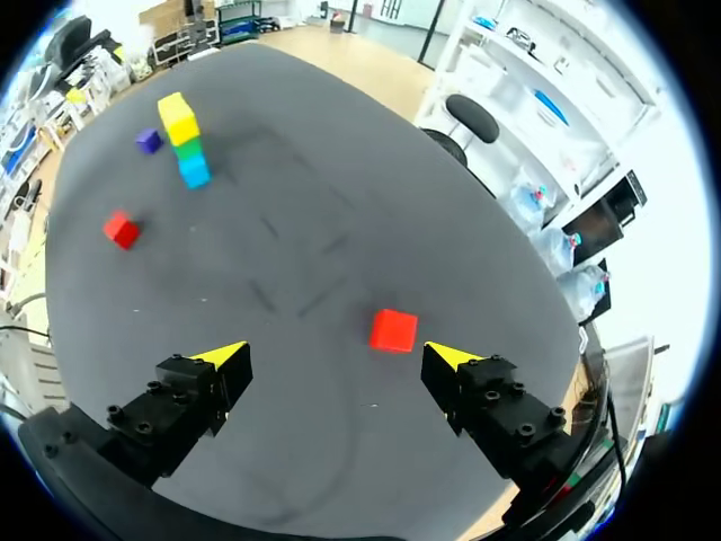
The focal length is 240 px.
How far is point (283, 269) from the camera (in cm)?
21.8
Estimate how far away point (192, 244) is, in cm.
21.2
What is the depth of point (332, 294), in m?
0.22
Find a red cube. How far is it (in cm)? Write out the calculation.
Location: (393, 331)
Opposite edges: (389, 352), (398, 311)
Size in pixels = √((398 − 389)² + (352 − 311)²) = 42 px
Real size ≈ 3.4 cm
Distance from the camera = focal length × real size / size in pixels = 240 × 3.4 / 42 = 19.4 cm
